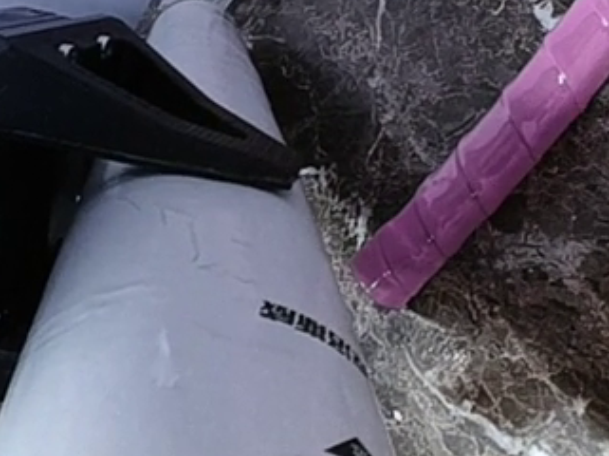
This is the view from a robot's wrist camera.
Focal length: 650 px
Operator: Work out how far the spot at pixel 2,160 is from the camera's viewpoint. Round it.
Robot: 0.15 m
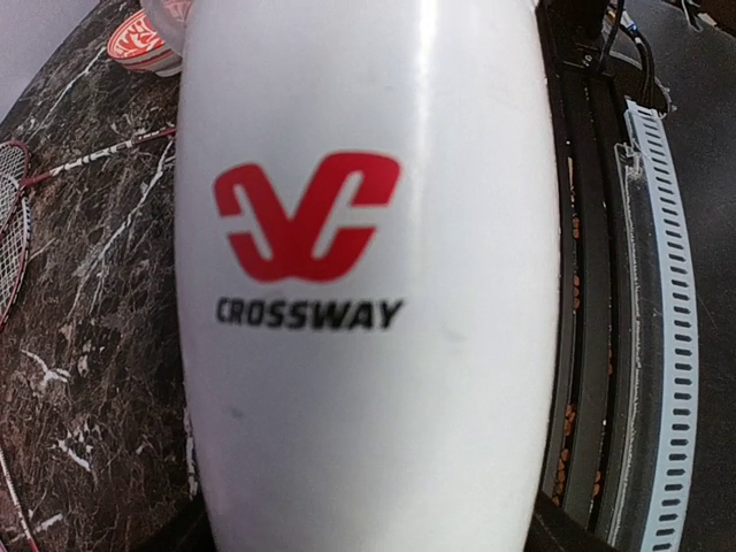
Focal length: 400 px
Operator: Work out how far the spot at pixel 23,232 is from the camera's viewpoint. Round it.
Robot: 0.29 m
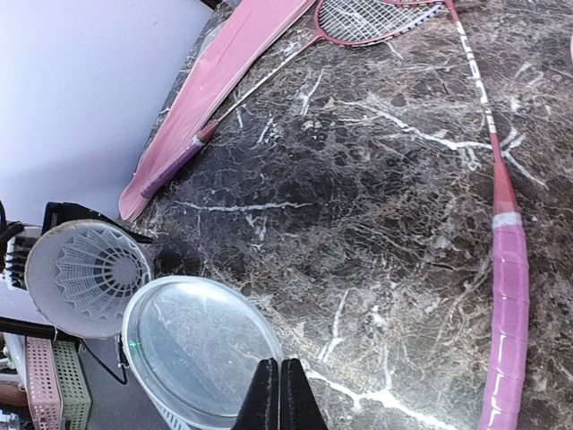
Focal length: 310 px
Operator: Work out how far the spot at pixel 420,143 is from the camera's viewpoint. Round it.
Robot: 0.25 m
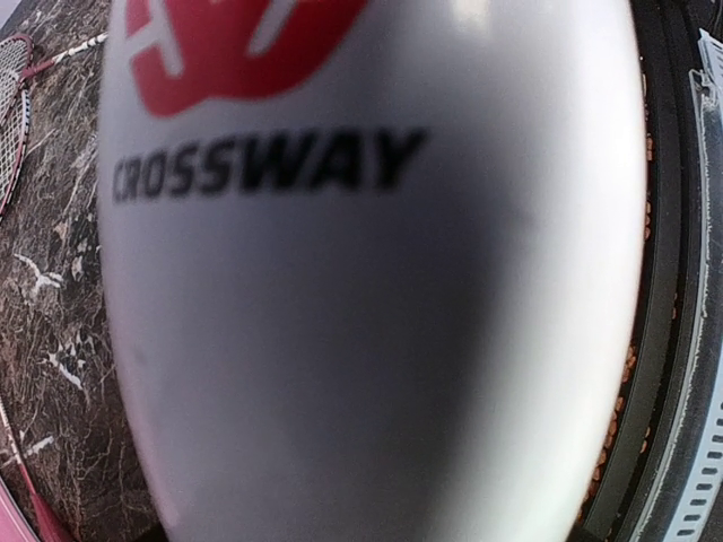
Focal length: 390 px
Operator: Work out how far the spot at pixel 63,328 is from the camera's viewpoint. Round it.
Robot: 0.21 m
